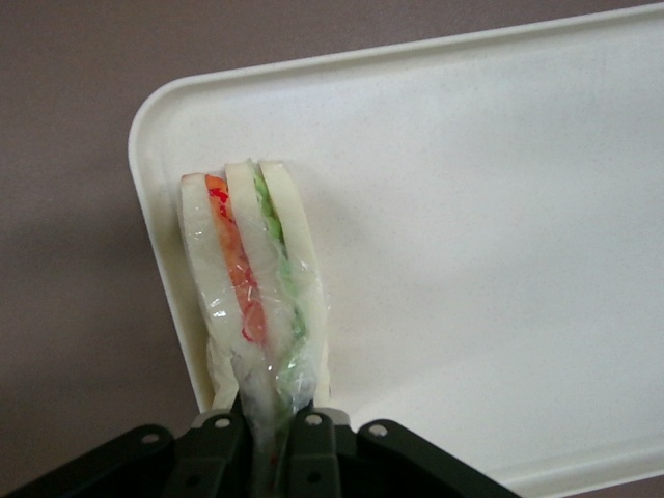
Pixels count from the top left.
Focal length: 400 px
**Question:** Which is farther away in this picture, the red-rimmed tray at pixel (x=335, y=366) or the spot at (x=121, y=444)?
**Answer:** Not in the image

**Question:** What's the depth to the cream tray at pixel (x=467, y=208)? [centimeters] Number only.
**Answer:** 21.2

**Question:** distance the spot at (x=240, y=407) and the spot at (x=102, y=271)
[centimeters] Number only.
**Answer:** 12.2

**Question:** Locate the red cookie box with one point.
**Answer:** Not in frame

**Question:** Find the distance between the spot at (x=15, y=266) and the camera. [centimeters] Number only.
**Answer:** 19.8

